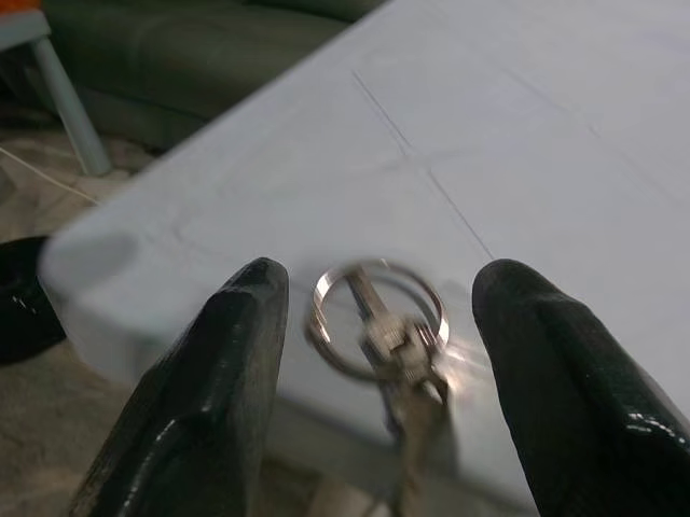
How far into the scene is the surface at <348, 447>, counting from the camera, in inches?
4.4in
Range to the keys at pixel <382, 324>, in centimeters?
12.7cm
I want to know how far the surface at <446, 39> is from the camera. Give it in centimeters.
32.9cm
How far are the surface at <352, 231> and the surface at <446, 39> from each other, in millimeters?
242mm
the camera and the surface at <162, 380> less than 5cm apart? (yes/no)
no
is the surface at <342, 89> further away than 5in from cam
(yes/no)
yes
